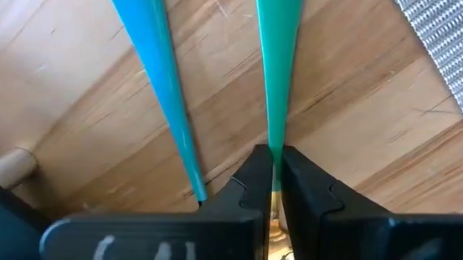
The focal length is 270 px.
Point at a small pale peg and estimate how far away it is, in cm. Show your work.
Position in the image: (9, 166)
Edges: (4, 155), (19, 184)
Size in the image = √((19 − 4)² + (184 − 155)²) = 33 px
Actual size ≈ 1.4 cm
Distance = focal length × actual size / size in the image = 270 × 1.4 / 33 = 11.5 cm
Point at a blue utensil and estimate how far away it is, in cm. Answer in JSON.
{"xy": [148, 68], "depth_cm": 10.5}
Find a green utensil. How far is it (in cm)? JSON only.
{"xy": [277, 51], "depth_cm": 10.3}
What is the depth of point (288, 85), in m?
0.11
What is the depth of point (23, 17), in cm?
10.3
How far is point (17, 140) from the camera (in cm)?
11.9
